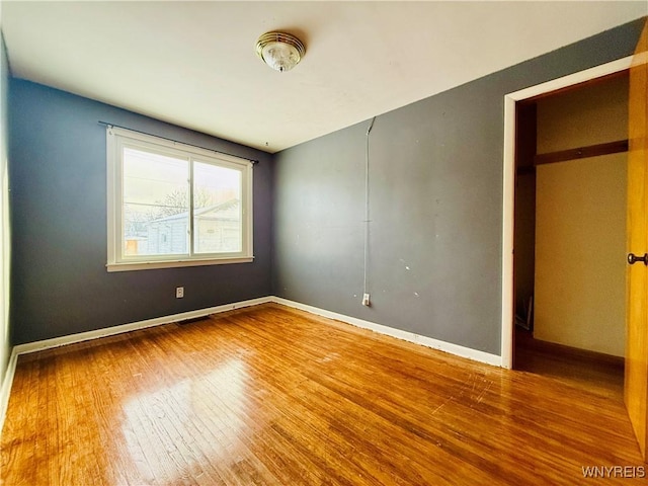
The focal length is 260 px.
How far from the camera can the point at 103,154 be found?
2715 millimetres

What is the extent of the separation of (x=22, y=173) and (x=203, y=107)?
5.53 ft

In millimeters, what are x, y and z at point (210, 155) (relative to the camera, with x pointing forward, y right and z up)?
(3568, -1575, 1211)

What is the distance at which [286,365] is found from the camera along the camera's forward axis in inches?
86.3

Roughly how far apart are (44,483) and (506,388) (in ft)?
8.53

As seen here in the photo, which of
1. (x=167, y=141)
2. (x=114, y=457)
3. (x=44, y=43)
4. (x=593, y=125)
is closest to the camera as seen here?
(x=114, y=457)

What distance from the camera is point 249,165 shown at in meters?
4.02

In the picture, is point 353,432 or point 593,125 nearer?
point 353,432

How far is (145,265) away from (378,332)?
2.80 meters

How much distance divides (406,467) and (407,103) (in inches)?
117

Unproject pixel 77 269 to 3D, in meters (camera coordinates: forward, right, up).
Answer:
(2.59, -2.47, -0.27)

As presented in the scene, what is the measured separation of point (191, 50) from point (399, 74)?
1642mm

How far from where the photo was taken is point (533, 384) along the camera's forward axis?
189cm

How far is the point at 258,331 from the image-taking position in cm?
296

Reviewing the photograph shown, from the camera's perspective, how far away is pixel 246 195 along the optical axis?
4020 mm

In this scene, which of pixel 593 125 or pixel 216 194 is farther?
pixel 216 194

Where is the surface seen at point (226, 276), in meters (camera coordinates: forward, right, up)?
(3.78, -1.43, -0.50)

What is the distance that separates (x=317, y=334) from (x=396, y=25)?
9.09 ft

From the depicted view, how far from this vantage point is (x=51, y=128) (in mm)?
2436

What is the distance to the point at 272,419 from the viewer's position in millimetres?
1512

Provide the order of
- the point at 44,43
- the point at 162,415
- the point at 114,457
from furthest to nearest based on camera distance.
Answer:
the point at 44,43
the point at 162,415
the point at 114,457

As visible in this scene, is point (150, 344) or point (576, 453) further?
point (150, 344)

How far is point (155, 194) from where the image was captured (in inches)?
122
